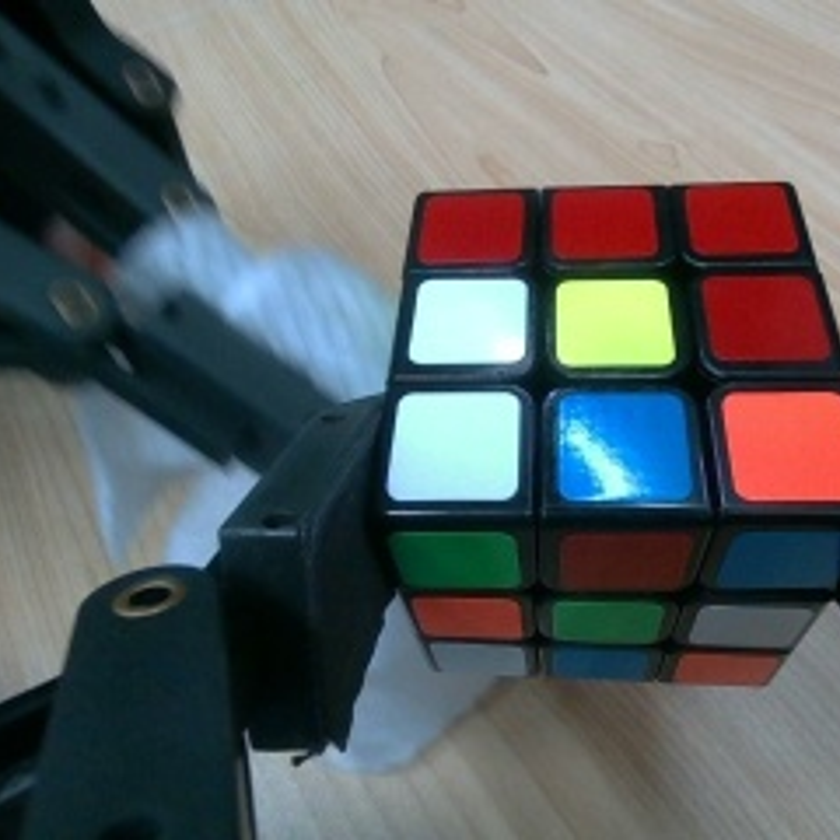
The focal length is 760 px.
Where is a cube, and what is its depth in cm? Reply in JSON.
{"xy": [617, 404], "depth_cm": 7.7}
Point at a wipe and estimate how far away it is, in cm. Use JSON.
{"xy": [327, 313], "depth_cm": 11.2}
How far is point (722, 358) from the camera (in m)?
0.08
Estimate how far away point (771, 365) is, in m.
0.08
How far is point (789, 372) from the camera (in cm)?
7.8
